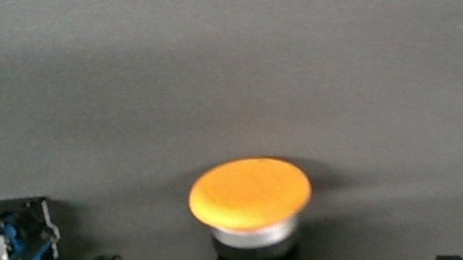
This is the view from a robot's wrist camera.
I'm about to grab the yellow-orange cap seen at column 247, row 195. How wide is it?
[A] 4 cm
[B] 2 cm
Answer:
A
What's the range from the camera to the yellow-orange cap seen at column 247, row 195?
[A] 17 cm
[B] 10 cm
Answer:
A
